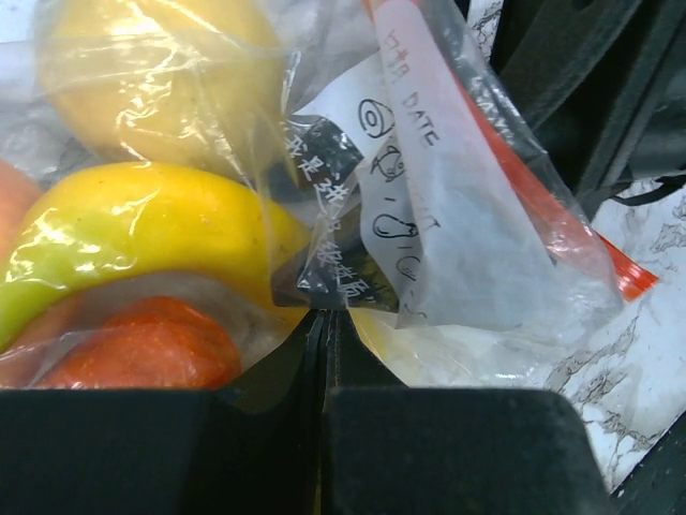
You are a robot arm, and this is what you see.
Query: What's the distance from my viewpoint to the spot at pixel (471, 203)?
Result: Its depth is about 101 millimetres.
Query: Work out how far the spot at pixel (462, 140) is from the camera's viewpoint.
Result: The spot at pixel (462, 140) sits about 95 millimetres away.
Query: i need the depth for the spot at pixel (560, 33)
Result: Its depth is about 83 millimetres.
Query: i need the depth for the spot at pixel (509, 428)
Result: The spot at pixel (509, 428) sits about 31 millimetres away.
Query: closest to cam between the spot at pixel (474, 121) and the spot at pixel (647, 267)?
Result: The spot at pixel (474, 121) sits closer.
